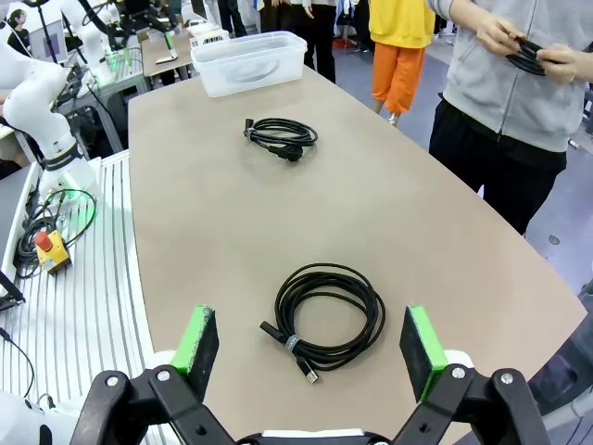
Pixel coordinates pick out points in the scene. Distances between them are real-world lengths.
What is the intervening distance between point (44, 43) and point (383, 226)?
8.518ft

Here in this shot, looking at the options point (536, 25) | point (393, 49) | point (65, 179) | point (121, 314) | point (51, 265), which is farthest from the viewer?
point (393, 49)

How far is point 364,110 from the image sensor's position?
2.599 ft

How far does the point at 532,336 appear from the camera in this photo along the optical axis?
37.1 cm

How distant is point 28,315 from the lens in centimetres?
59.9

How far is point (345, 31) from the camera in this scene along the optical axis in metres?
3.64

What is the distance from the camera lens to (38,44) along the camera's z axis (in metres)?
1.59

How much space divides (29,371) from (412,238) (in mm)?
810

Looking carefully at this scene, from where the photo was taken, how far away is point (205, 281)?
475 millimetres

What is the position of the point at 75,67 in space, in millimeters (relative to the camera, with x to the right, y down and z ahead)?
(-1805, -1323, 2065)

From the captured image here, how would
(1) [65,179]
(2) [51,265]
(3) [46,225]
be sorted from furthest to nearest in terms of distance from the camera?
(1) [65,179], (3) [46,225], (2) [51,265]

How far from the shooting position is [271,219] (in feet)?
1.81

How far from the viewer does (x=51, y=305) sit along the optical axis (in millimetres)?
620

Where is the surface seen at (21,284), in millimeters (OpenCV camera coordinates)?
(-729, 142, 662)

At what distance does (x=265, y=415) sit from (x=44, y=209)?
84.5cm

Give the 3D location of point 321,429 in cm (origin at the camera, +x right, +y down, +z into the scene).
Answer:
(2.7, 22.1, 32.7)

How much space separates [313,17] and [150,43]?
1.34 meters

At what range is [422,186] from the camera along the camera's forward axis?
1.930 ft

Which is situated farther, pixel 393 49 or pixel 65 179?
pixel 393 49

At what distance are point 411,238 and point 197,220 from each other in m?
0.36

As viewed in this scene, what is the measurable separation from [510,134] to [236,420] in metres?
0.76

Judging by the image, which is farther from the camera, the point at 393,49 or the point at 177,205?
the point at 393,49

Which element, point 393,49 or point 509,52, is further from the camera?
point 393,49
